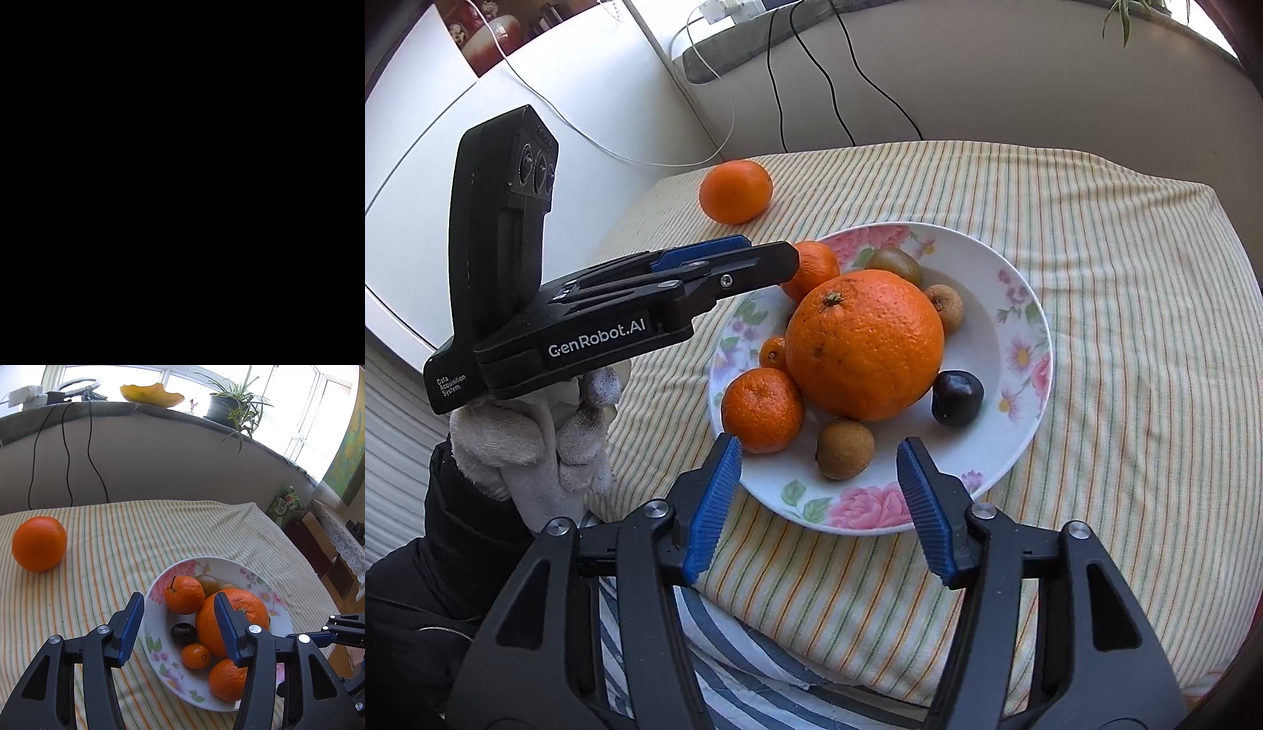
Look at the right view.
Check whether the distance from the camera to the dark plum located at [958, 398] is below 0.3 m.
yes

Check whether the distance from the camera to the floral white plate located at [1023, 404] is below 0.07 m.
no

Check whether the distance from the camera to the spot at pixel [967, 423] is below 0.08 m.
no

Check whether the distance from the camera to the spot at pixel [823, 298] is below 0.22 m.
yes

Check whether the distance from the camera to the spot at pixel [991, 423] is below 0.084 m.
no

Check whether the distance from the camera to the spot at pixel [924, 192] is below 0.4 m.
yes

